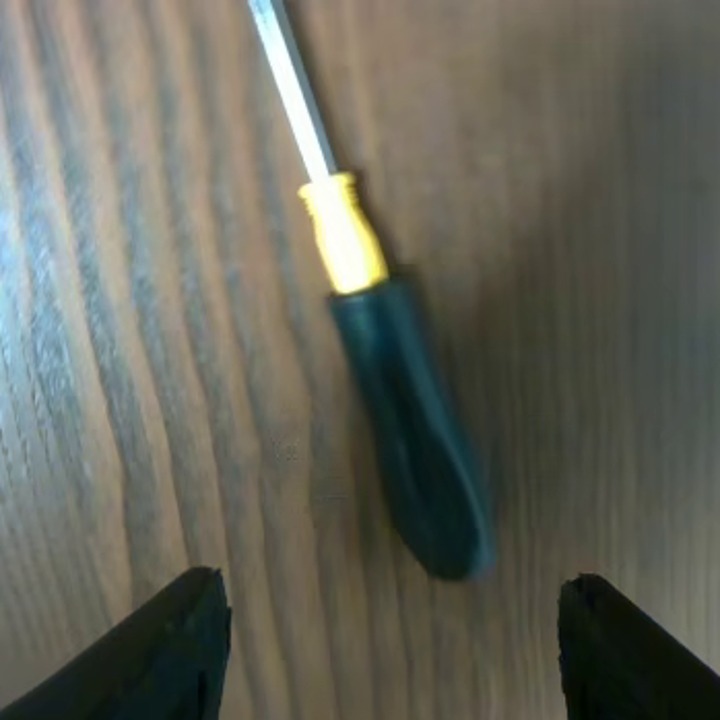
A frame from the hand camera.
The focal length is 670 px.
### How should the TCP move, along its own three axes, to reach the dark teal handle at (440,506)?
Right: 1.1 cm, down: 3.7 cm, forward: 7.2 cm

